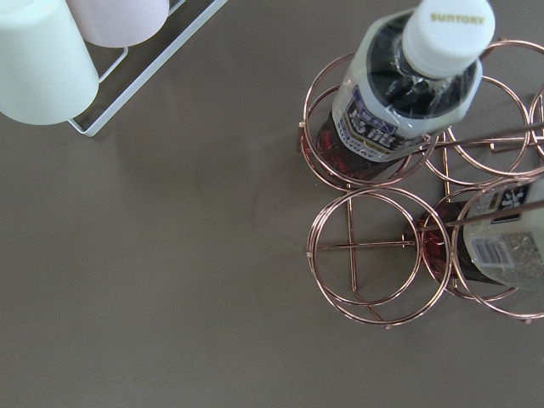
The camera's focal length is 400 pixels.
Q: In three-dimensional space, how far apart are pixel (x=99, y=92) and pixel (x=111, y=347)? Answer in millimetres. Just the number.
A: 239
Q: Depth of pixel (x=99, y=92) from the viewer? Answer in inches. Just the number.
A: 14.7
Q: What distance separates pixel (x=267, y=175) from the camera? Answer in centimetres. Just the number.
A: 36.7
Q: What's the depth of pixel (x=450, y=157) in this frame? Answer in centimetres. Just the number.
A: 36.0
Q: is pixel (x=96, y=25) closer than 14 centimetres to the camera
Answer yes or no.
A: No
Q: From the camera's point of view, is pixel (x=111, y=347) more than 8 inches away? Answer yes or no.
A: Yes
